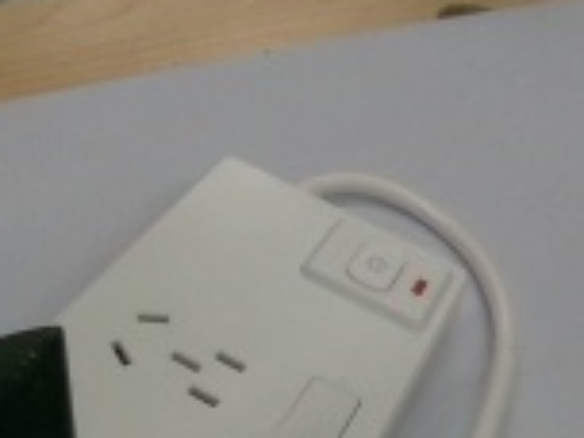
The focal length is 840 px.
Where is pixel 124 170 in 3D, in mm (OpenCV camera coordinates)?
(-57, -16, 291)

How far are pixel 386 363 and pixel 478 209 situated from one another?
0.11 metres

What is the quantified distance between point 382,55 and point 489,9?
12.2 centimetres

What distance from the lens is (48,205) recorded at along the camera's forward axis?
0.27 meters

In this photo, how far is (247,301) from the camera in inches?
8.82

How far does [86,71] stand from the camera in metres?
0.36

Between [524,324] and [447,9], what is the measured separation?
237 millimetres

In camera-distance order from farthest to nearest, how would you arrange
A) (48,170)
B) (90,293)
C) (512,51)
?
1. (512,51)
2. (48,170)
3. (90,293)

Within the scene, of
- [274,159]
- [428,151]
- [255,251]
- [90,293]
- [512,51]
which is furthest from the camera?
[512,51]

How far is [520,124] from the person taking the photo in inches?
13.90

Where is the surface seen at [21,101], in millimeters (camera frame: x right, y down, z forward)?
(-96, -41, 309)

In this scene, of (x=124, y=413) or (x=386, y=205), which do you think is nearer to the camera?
(x=124, y=413)

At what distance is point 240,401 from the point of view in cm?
20.0

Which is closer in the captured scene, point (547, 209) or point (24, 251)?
point (24, 251)

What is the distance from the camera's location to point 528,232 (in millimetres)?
303

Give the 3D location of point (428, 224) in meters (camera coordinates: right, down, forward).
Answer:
(0.048, 0.002, 0.292)

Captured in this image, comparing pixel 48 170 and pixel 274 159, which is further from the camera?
pixel 274 159

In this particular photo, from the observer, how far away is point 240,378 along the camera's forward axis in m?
0.20

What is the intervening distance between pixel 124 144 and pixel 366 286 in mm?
113

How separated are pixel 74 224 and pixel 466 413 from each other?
0.14m

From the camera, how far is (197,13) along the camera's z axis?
0.41 meters

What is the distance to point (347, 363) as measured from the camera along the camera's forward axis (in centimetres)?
21.4

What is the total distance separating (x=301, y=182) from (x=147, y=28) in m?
0.14
